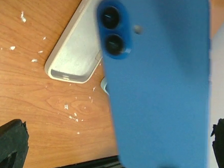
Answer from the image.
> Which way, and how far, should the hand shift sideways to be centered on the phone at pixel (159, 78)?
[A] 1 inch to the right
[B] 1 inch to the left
[A] 1 inch to the right
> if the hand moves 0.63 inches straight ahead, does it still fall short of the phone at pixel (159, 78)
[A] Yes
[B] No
[A] Yes
